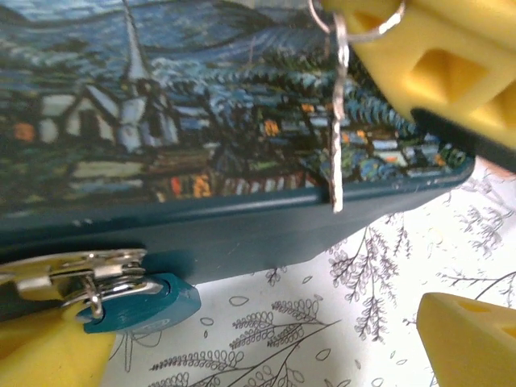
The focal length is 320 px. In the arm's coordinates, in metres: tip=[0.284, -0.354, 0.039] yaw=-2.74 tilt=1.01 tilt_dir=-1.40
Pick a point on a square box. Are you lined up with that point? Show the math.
Square box: pixel (201, 121)
Going straight down, the gripper lands at: (244, 319)
Gap right in the image ≈ -0.030 m
Gap up in the image ≈ 0.021 m
Image right, in the arm's axes = (cos(yaw), sin(yaw)) = (cos(-2.74), sin(-2.74)) = (-0.920, -0.391)
Image up, in the arm's axes = (-sin(yaw), cos(yaw)) = (0.391, -0.920)
Move = gap right · image right + gap up · image up = -0.030 · (-0.920, -0.391) + 0.021 · (0.391, -0.920) = (0.036, -0.008) m
Goal = tip + move = (0.284, -0.354) + (0.036, -0.008) = (0.320, -0.362) m
Distance to move = √(0.036² + (-0.008)²) = 0.037 m
Lined up (within 0.02 m)? 0.037 ≥ 0.02, so no
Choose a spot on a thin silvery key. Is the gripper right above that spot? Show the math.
Thin silvery key: pixel (339, 121)
Going straight down, the gripper lands at: (244, 319)
Gap right in the image ≈ -0.004 m
Gap up in the image ≈ 0.027 m
Image right, in the arm's axes = (cos(yaw), sin(yaw)) = (cos(-2.74), sin(-2.74)) = (-0.920, -0.391)
Image up, in the arm's axes = (-sin(yaw), cos(yaw)) = (0.391, -0.920)
Move = gap right · image right + gap up · image up = -0.004 · (-0.920, -0.391) + 0.027 · (0.391, -0.920) = (0.014, -0.023) m
Goal = tip + move = (0.284, -0.354) + (0.014, -0.023) = (0.298, -0.377) m
Distance to move = √(0.014² + (-0.023)²) = 0.027 m
Lined up (within 0.02 m)? 0.027 ≥ 0.02, so no
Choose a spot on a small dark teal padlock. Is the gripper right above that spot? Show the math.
Small dark teal padlock: pixel (143, 305)
Going straight down, the gripper lands at: (244, 319)
Gap right in the image ≈ -0.035 m
Gap up in the image ≈ -0.003 m
Image right, in the arm's axes = (cos(yaw), sin(yaw)) = (cos(-2.74), sin(-2.74)) = (-0.920, -0.391)
Image up, in the arm's axes = (-sin(yaw), cos(yaw)) = (0.391, -0.920)
Move = gap right · image right + gap up · image up = -0.035 · (-0.920, -0.391) + (-0.003) · (0.391, -0.920) = (0.031, 0.016) m
Goal = tip + move = (0.284, -0.354) + (0.031, 0.016) = (0.315, -0.338) m
Distance to move = √(0.031² + 0.016²) = 0.035 m
Lined up (within 0.02 m)? 0.035 ≥ 0.02, so no
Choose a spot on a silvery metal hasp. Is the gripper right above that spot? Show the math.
Silvery metal hasp: pixel (72, 270)
Going straight down, the gripper lands at: (244, 319)
Gap right in the image ≈ -0.048 m
Gap up in the image ≈ 0.000 m
Image right, in the arm's axes = (cos(yaw), sin(yaw)) = (cos(-2.74), sin(-2.74)) = (-0.920, -0.391)
Image up, in the arm's axes = (-sin(yaw), cos(yaw)) = (0.391, -0.920)
Move = gap right · image right + gap up · image up = -0.048 · (-0.920, -0.391) + 0.000 · (0.391, -0.920) = (0.044, 0.019) m
Goal = tip + move = (0.284, -0.354) + (0.044, 0.019) = (0.328, -0.335) m
Distance to move = √(0.044² + 0.019²) = 0.048 m
Lined up (within 0.02 m)? 0.048 ≥ 0.02, so no
